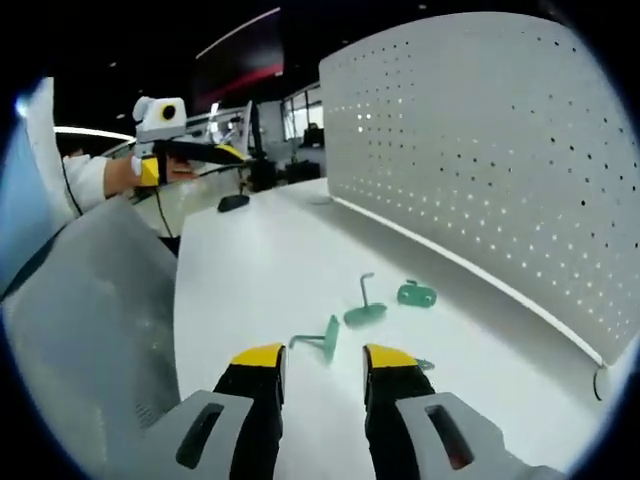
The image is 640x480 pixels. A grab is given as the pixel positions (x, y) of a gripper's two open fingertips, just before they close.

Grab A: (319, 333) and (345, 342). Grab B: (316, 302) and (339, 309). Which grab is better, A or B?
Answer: A

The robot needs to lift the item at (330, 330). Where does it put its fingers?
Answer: [[316, 336], [348, 340]]

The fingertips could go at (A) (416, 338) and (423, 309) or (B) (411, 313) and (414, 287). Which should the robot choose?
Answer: B

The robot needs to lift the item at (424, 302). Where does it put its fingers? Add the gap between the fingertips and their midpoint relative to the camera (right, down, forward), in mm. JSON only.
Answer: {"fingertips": [[385, 293], [445, 304]], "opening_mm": 72, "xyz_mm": [102, 57, 214]}

